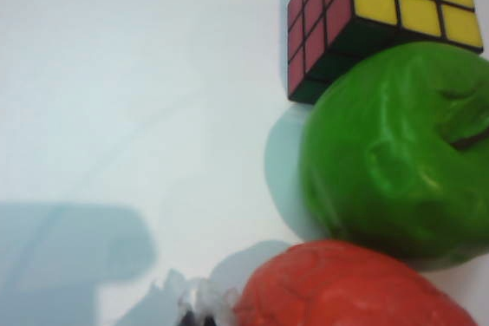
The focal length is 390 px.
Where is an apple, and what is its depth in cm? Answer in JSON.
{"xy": [406, 149], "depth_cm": 11.2}
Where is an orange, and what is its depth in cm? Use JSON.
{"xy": [359, 313], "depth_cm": 9.0}
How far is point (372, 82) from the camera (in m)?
0.123
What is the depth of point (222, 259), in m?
0.154
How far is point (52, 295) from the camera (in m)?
0.134
